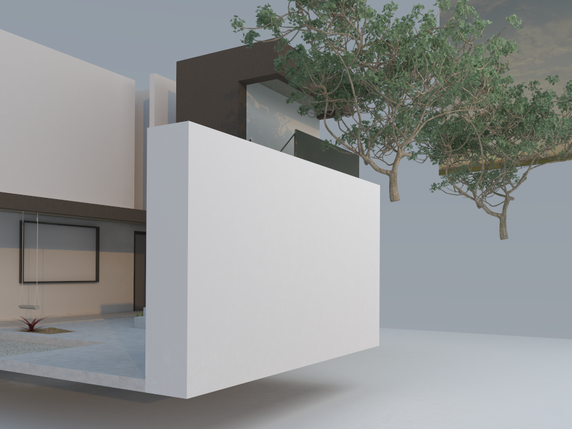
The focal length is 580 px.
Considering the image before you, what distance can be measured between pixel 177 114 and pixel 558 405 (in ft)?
32.2

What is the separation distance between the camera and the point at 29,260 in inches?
473

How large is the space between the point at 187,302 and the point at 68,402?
11.9ft

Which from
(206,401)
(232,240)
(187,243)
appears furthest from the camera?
(206,401)

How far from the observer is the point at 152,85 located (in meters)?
14.4

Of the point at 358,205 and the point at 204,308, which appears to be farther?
the point at 358,205

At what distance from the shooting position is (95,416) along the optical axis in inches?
261

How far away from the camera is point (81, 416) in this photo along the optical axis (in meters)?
6.67

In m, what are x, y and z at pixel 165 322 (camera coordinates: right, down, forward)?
(-1.05, 0.94, 4.98)

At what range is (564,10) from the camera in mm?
20106

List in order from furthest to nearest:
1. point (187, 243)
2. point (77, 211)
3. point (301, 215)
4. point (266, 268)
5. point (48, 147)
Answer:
point (48, 147) > point (77, 211) > point (301, 215) > point (266, 268) > point (187, 243)

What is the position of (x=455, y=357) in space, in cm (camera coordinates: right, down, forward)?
(343, 289, 1148)

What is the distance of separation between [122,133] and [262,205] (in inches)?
375

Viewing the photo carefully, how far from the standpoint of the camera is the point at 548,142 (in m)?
16.2

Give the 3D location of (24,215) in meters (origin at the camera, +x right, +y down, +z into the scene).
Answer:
(-5.39, 0.02, 12.04)

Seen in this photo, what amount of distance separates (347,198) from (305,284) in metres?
1.56

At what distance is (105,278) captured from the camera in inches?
540

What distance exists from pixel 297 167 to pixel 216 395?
136 inches

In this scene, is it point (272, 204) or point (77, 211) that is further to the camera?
point (77, 211)

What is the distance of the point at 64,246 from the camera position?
42.0 feet

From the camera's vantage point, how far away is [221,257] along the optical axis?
17.3 ft

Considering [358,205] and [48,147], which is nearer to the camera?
[358,205]

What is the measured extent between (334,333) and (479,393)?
253cm
